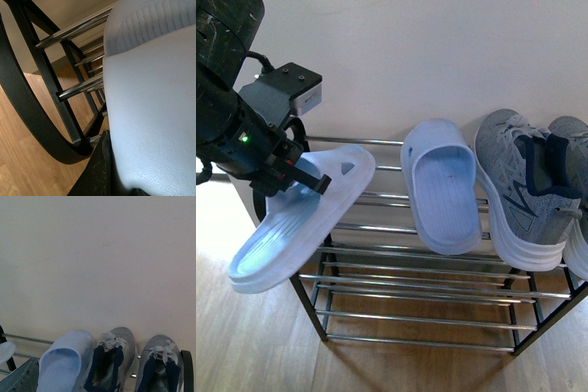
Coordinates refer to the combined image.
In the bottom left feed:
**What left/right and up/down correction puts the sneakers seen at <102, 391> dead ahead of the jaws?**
2.5 centimetres to the left / 19.5 centimetres down

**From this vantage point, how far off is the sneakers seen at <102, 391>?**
Around 33.3 centimetres

